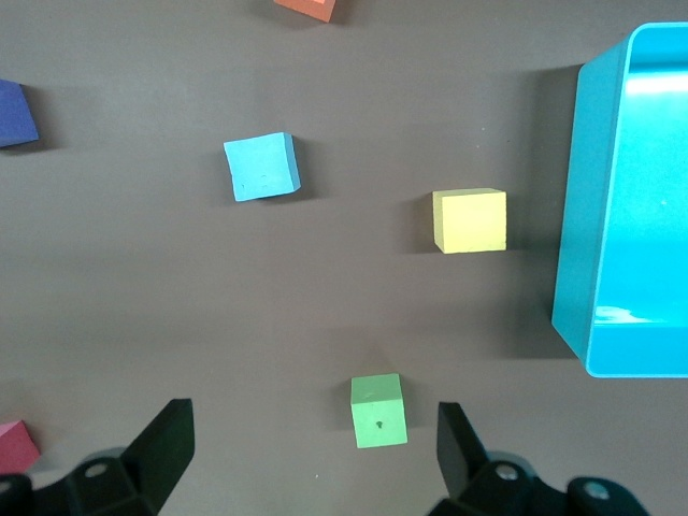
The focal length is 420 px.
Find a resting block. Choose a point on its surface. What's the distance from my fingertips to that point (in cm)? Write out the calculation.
Where the fingertips would meet: at (319, 411), depth ≈ 16.4 cm
Resting block: at (263, 169), depth ≈ 42.1 cm
Ahead = object depth - fingertip depth = 42.1 - 16.4 = 25.7 cm
Right of the fingertips ≈ -7.3 cm
Down from the fingertips ≈ -15.1 cm
Total distance = √(ahead² + right² + down²) = √(25.7² + (-7.3)² + (-15.1)²) = 30.7 cm
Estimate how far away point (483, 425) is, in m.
0.553
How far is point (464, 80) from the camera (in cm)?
45.1
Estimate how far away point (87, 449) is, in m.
0.579
